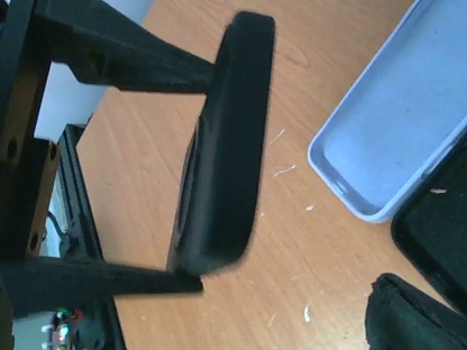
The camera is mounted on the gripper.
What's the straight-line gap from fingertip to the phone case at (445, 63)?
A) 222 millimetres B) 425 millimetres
A)

